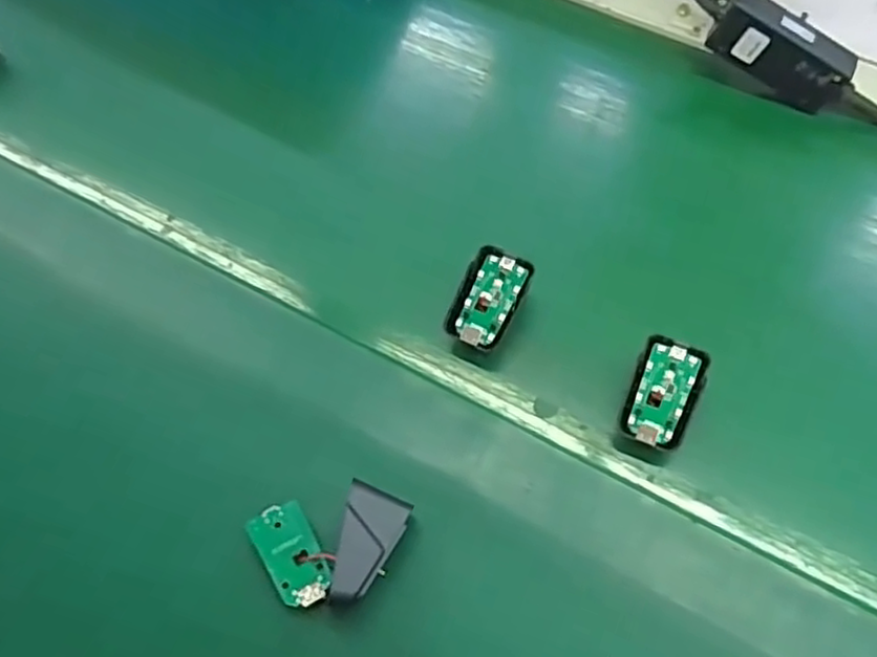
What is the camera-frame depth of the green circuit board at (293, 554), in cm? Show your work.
Edges: (269, 505), (320, 602)
True size across the line of sight ≈ 6.4 cm
Size in the image = √((320 - 269)² + (602 - 505)²) = 110 px
Focal length ≈ 710 px
Depth = focal length × true size / size in the image = 710 × 6.4 / 110 = 41.3 cm
